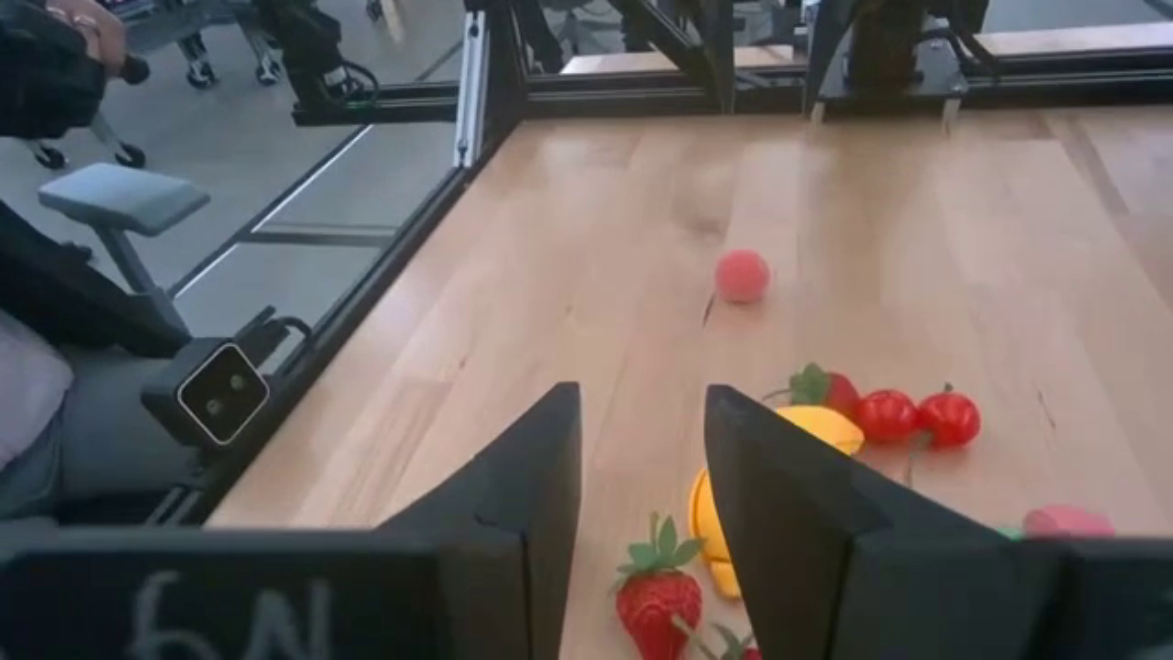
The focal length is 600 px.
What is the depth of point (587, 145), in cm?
58.1
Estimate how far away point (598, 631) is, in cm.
23.8
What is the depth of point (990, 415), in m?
0.287
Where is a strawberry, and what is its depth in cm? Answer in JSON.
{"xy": [657, 598], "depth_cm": 21.6}
